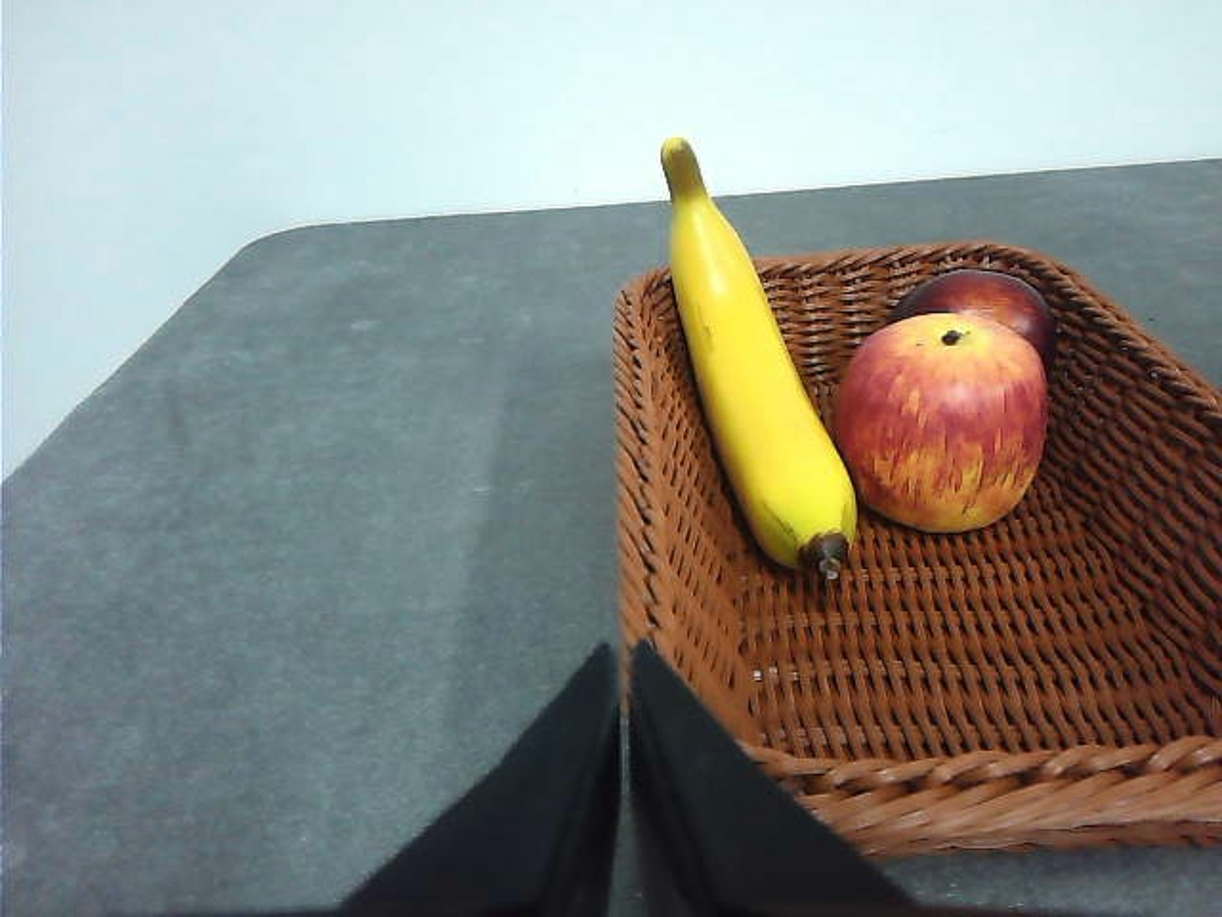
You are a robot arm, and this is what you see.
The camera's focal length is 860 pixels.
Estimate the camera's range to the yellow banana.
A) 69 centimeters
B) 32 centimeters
B)
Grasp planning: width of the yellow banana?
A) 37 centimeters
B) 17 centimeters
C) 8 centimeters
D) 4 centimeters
D)
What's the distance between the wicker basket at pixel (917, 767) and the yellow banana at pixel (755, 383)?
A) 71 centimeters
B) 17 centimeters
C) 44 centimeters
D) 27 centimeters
B)
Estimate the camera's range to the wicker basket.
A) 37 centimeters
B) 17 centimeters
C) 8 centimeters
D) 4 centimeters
B)
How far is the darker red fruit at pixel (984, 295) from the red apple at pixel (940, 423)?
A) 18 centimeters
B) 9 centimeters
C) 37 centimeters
B)
